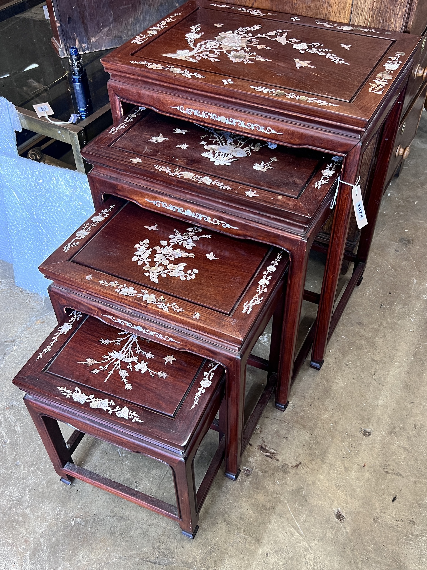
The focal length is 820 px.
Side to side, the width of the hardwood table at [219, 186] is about 1.5 feet.
